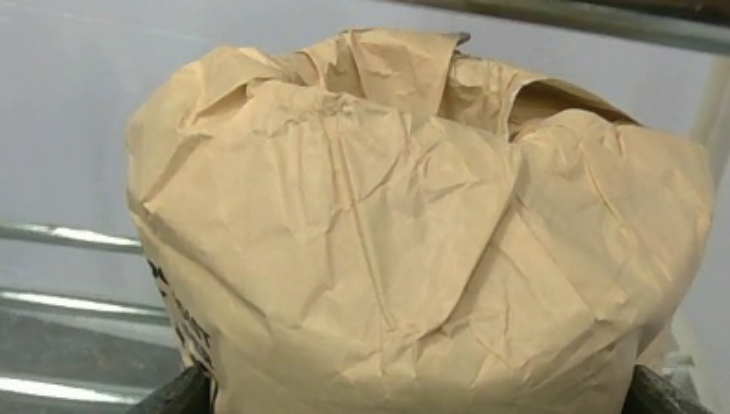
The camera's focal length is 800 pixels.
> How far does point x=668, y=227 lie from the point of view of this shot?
11.7 centimeters.
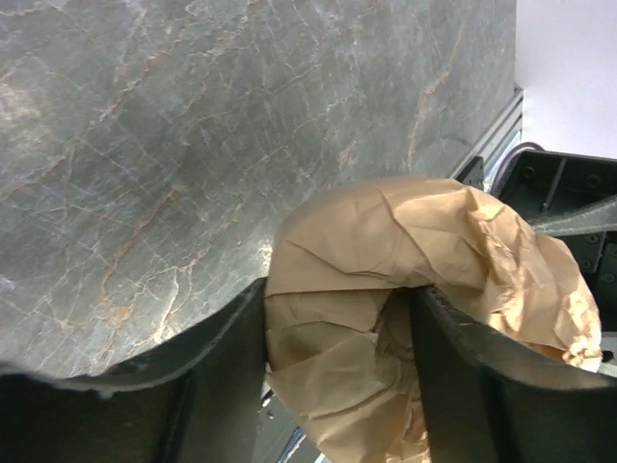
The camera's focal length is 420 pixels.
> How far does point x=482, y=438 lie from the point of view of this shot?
6.6 centimeters.
